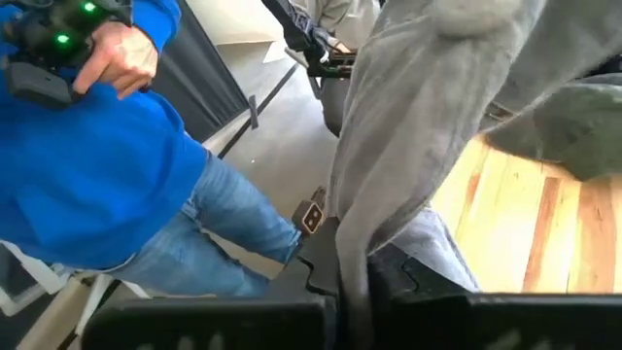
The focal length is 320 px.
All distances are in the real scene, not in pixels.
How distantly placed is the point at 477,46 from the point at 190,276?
2.982ft

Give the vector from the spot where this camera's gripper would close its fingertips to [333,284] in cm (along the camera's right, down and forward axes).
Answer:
(-0.7, 0.3, -4.7)

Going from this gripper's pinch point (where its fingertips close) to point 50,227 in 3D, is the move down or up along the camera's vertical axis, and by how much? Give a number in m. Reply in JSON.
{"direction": "down", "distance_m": 0.076}

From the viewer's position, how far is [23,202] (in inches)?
21.60

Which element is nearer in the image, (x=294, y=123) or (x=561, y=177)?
(x=561, y=177)

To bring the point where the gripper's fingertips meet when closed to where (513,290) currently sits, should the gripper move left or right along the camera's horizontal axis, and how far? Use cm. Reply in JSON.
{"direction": "right", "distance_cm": 25.2}

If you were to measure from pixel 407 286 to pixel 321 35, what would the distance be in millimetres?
880

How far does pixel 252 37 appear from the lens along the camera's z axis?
3380mm

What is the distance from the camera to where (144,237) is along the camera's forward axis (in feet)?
2.272

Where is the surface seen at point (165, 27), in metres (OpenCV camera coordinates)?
(-0.272, -0.271, 0.568)

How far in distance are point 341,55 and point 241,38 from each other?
290.1 centimetres

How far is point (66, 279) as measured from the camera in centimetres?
135.0

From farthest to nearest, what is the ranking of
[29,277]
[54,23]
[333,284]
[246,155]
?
[246,155] → [29,277] → [54,23] → [333,284]

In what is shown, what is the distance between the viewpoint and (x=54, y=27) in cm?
41.2

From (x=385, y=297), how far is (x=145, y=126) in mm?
711

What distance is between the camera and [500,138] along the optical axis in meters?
0.553

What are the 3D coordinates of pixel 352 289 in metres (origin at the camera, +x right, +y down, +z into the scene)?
(0.009, 0.026, 0.072)

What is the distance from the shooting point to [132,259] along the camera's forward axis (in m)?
0.716

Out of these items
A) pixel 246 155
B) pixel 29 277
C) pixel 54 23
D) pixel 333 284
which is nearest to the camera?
pixel 333 284

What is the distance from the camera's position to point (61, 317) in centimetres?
182.1

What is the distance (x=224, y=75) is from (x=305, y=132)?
2.770 ft

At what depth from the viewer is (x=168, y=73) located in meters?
2.105

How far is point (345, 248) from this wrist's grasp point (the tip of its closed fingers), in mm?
31

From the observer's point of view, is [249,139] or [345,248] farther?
[249,139]

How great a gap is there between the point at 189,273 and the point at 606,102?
92.5cm

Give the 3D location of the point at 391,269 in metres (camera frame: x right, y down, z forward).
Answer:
(0.017, 0.020, 0.068)

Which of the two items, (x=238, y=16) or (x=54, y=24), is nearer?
(x=54, y=24)
